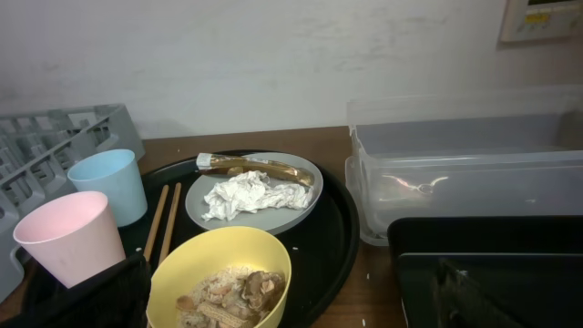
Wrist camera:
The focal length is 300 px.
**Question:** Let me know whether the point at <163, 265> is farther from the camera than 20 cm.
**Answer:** Yes.

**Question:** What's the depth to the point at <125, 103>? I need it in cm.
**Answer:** 62.9 cm.

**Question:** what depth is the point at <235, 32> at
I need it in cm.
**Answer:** 54.8 cm.

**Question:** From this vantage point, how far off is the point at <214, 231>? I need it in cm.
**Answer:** 29.1 cm.

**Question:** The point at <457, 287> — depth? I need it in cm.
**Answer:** 8.0 cm.

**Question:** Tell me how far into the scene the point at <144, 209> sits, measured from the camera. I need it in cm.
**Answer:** 40.5 cm.

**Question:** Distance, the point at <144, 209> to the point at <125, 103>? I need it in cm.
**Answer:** 33.1 cm.

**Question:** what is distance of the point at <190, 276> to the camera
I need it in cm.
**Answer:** 28.1 cm.

